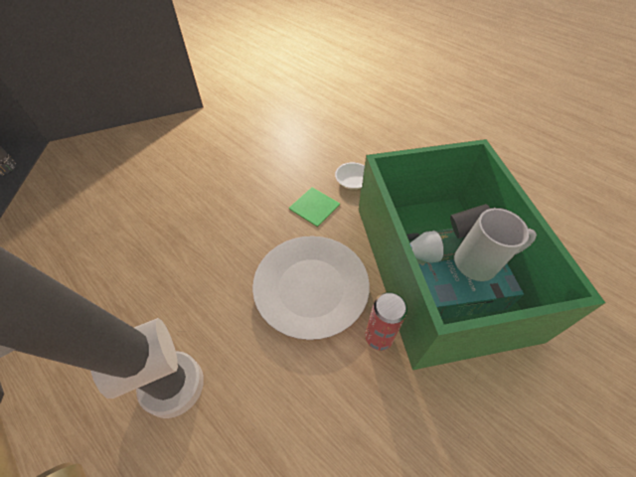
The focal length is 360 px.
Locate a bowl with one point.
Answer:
(350, 175)

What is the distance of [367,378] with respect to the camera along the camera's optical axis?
0.62 m

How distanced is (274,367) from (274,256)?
0.22 meters

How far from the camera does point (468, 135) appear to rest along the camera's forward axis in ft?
3.32

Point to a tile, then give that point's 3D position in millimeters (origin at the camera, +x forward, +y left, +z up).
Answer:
(314, 207), at (847, 8, 75)

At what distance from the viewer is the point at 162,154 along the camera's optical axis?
966 mm

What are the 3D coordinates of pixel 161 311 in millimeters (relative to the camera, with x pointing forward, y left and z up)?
(696, 307, -143)

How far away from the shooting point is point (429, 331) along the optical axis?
1.715ft

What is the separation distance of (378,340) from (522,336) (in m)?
0.23

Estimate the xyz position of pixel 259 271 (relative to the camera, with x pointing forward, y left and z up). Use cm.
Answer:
(72.5, 11.9, -6.8)

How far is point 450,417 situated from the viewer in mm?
586

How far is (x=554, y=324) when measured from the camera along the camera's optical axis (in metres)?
0.56

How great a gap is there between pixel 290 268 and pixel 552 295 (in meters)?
0.48

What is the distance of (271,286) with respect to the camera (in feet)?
2.36

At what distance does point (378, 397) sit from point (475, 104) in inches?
36.56

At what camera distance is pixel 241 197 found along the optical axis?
34.40 inches

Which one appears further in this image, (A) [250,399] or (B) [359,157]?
(B) [359,157]

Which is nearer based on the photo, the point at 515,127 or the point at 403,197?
the point at 403,197

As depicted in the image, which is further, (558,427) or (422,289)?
(558,427)

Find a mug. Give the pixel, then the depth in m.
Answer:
(486,251), 0.558 m

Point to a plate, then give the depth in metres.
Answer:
(311, 287), 0.722 metres
